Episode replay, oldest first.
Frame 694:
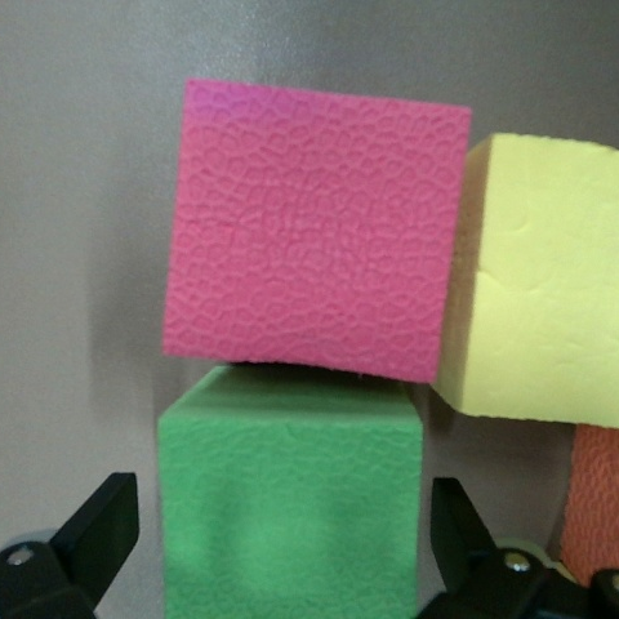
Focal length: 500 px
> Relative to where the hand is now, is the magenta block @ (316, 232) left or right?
right
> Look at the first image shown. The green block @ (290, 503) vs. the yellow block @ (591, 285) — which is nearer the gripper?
the green block
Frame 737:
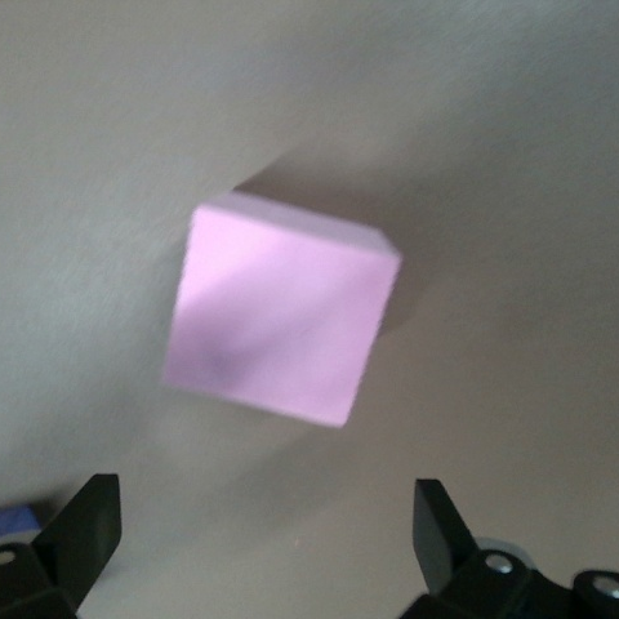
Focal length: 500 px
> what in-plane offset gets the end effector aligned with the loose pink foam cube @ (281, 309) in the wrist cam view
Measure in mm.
5 mm to the right, 64 mm up
